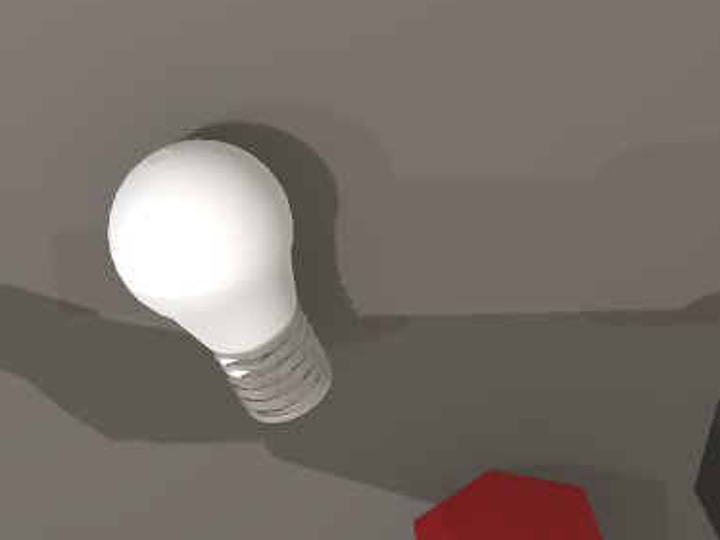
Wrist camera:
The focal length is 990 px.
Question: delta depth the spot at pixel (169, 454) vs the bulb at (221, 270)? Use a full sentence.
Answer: From the camera, the spot at pixel (169, 454) is more distant than the bulb at (221, 270) by 40 mm.

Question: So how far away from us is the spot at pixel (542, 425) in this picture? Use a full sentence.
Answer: In camera coordinates, the spot at pixel (542, 425) has a depth of 143 mm.

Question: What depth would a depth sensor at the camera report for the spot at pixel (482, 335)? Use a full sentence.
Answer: Along the camera's viewing axis, the spot at pixel (482, 335) is 133 mm out.

